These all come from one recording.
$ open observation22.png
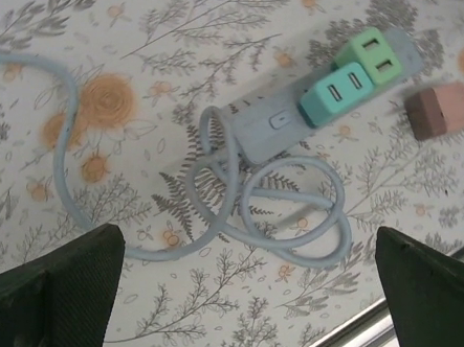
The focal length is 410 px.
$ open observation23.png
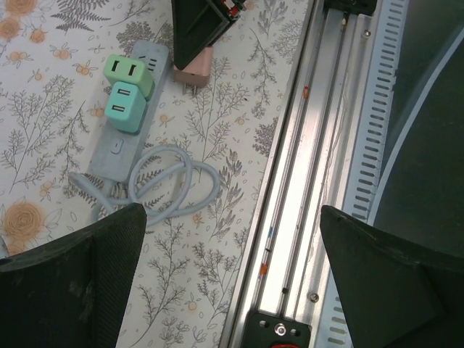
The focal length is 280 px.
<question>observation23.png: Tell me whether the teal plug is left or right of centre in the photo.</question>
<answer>left</answer>
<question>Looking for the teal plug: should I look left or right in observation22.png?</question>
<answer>right</answer>
